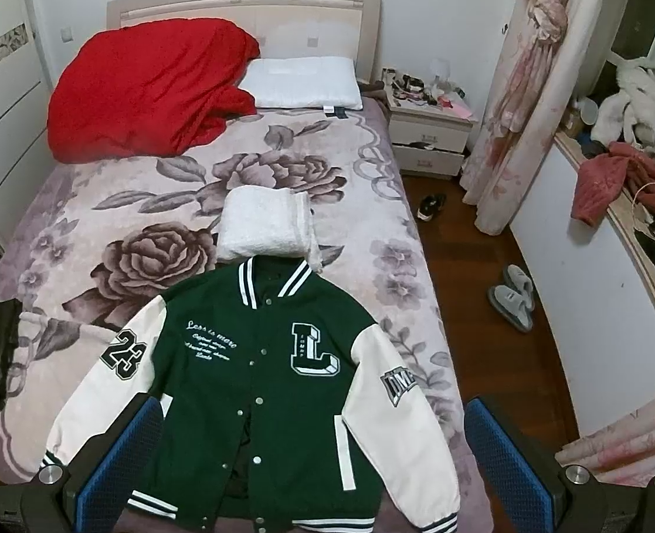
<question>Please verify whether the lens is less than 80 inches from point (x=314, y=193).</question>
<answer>Yes</answer>
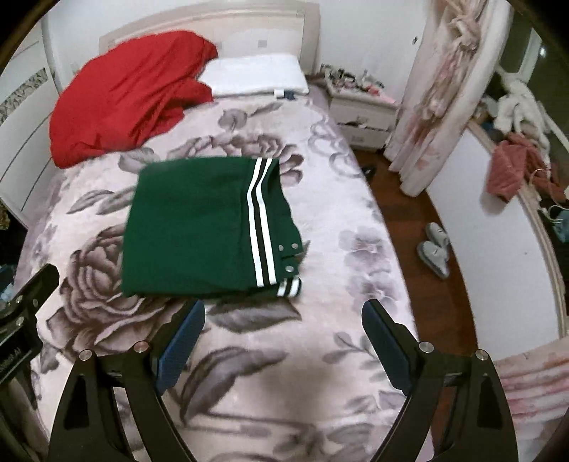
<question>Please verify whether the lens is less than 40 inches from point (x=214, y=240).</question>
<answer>Yes</answer>
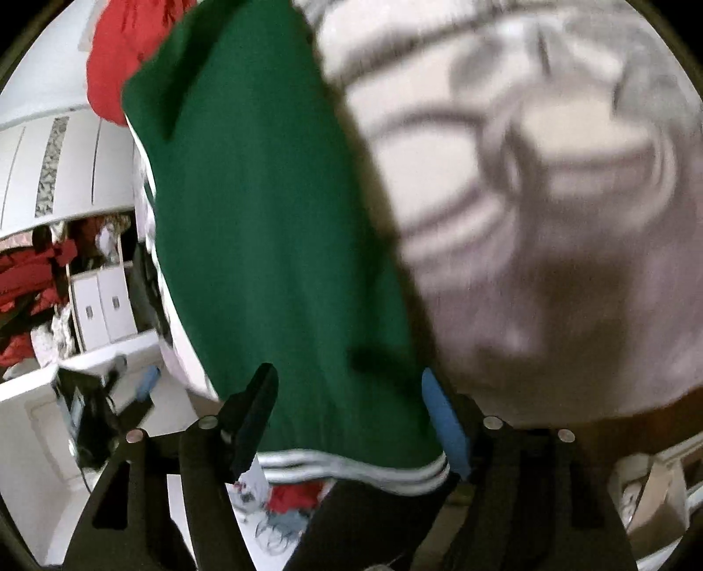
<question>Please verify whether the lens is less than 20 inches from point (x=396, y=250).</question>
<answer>Yes</answer>
